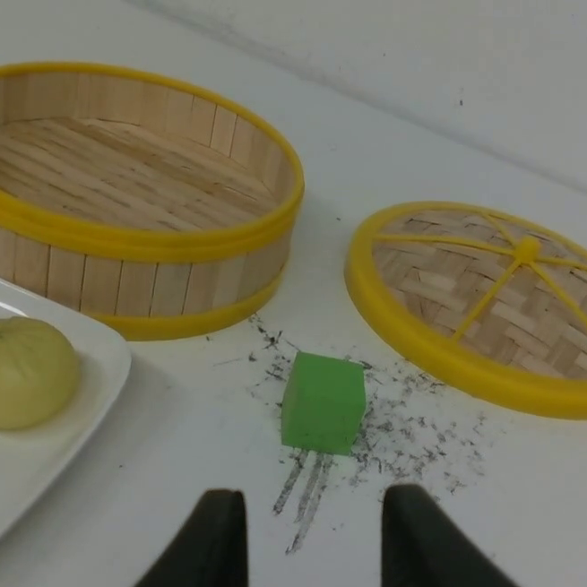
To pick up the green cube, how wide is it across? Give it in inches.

around 1.7 inches

